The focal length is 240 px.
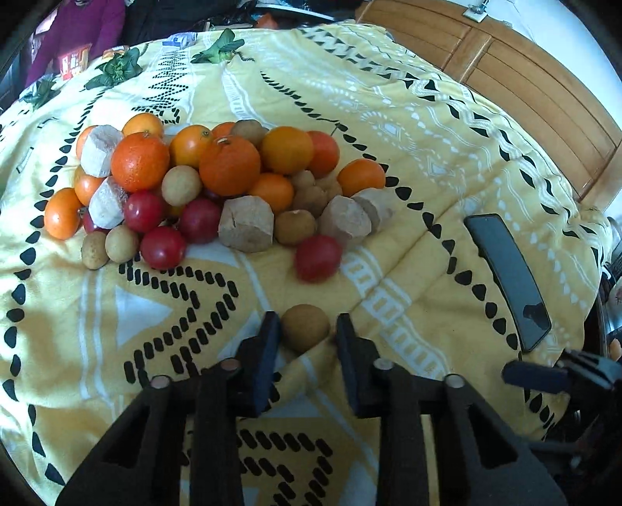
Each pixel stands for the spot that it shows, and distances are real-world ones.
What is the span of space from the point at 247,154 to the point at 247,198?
0.03 meters

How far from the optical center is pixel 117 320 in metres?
0.09

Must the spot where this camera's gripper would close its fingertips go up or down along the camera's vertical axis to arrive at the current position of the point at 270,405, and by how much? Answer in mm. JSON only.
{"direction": "down", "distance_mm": 31}

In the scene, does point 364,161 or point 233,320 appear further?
point 364,161

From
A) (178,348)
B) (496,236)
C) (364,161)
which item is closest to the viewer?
(178,348)

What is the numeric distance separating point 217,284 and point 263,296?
0.086ft

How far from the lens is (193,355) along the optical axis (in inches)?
3.74

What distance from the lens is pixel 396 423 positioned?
0.164 feet

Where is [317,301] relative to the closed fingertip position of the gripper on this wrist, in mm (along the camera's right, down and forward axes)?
(4, -11, 4)

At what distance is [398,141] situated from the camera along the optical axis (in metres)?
0.27

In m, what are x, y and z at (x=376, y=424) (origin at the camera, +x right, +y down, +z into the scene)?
(0.032, 0.081, 0.094)

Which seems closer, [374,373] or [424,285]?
[374,373]

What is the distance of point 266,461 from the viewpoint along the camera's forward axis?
0.08 m

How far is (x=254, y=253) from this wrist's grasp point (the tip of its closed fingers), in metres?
0.05

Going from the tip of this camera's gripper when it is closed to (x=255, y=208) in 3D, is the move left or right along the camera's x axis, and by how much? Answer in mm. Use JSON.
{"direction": "left", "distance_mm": 31}

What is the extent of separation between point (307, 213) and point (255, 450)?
5.41 inches

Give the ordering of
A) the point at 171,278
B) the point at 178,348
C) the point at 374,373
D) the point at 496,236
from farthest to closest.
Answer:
1. the point at 496,236
2. the point at 171,278
3. the point at 178,348
4. the point at 374,373

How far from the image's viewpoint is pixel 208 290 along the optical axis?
119 millimetres

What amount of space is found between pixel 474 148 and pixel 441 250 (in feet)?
0.85

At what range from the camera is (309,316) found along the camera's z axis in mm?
110

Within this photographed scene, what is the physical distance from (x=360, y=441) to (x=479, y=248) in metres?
0.21

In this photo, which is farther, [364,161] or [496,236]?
[496,236]

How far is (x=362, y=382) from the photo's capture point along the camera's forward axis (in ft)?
0.23

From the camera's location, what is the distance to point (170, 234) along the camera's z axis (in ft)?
0.39

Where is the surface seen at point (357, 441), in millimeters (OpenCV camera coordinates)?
(22, 86, 88)

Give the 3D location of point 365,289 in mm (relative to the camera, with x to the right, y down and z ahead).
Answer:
(34, 18, 144)

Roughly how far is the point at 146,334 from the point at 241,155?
0.355ft
